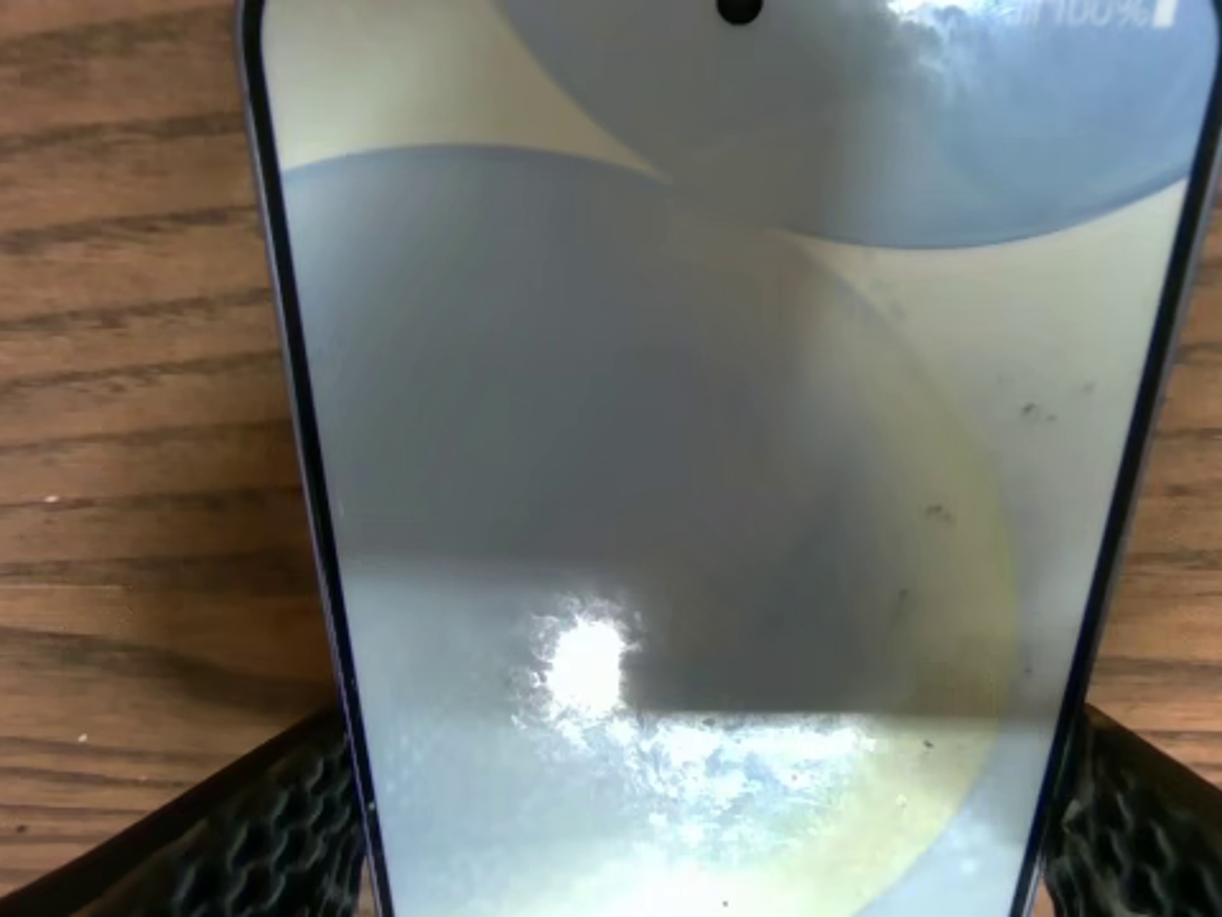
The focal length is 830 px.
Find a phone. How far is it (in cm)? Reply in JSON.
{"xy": [731, 258], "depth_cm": 6.4}
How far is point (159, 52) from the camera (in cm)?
6.8
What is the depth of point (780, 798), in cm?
8.6
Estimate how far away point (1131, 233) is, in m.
0.063
